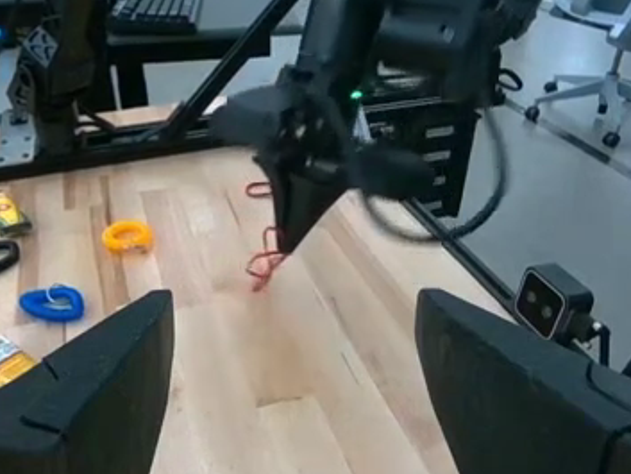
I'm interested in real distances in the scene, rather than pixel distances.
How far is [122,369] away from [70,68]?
0.638 metres

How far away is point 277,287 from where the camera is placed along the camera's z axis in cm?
52.3

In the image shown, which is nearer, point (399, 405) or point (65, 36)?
point (399, 405)

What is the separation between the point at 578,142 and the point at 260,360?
8.733ft

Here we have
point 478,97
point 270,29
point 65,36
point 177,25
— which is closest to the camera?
point 478,97

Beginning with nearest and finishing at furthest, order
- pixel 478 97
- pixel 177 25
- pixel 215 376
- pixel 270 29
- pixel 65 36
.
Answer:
pixel 478 97 < pixel 215 376 < pixel 65 36 < pixel 270 29 < pixel 177 25

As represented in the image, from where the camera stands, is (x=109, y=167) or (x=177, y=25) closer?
(x=109, y=167)

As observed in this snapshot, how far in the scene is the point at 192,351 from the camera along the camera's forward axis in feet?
1.486

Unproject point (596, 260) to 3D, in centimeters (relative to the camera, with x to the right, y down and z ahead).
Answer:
(90.5, 7.3, 200.8)

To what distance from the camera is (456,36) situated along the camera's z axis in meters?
0.371

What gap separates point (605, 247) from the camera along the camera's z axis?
206.9 centimetres

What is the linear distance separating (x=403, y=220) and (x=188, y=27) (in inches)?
23.58

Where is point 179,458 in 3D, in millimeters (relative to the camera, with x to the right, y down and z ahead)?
(-89, 144, 374)

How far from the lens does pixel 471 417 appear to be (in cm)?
9.1

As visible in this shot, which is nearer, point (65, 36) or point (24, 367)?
point (24, 367)

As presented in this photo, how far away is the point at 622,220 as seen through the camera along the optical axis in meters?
2.213

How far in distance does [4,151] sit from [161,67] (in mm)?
518

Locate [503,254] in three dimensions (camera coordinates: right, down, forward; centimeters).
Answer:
(61.4, 5.7, 201.4)

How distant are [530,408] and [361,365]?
38.0 cm

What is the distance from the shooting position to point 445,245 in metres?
0.584

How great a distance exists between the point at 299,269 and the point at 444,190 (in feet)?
1.464

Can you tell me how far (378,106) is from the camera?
2.707ft

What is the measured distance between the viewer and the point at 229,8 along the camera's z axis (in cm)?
113.4
